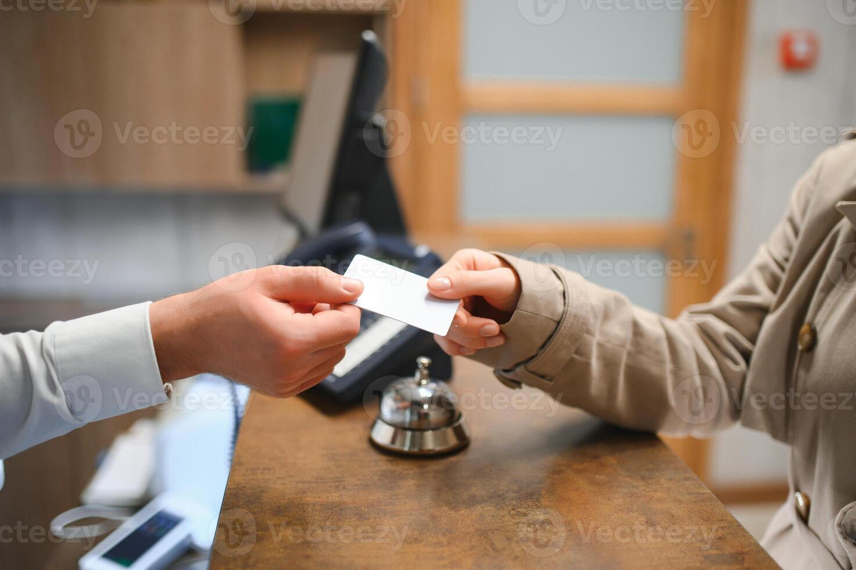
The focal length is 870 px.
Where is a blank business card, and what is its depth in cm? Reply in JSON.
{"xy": [401, 296], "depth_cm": 66.1}
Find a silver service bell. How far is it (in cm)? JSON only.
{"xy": [419, 416], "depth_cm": 69.4}
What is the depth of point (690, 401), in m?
0.757
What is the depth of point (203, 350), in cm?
64.4
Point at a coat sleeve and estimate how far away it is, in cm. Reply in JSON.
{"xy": [644, 342], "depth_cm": 74.5}
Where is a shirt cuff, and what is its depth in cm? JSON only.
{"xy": [108, 363], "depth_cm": 64.7}
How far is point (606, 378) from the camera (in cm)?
73.0
